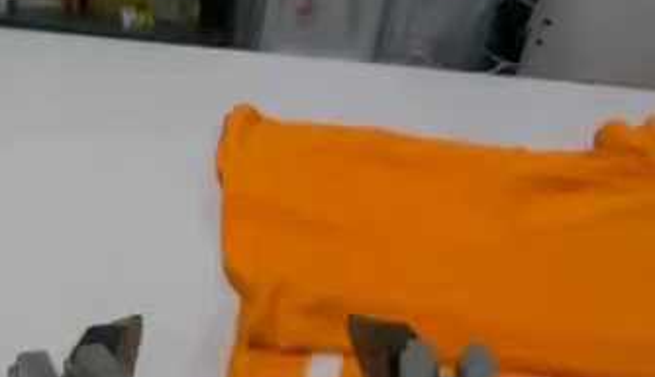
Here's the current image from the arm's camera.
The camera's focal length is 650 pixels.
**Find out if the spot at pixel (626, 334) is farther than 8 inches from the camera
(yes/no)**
Yes.

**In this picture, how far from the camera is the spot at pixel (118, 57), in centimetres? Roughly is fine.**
Close to 56 centimetres.

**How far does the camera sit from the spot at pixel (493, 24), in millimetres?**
That's 2043 millimetres.

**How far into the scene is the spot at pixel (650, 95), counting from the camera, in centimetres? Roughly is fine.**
The spot at pixel (650, 95) sits about 74 centimetres away.

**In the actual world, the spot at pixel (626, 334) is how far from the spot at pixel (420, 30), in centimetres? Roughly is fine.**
Estimated: 180 centimetres.

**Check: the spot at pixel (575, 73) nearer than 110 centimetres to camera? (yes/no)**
No.

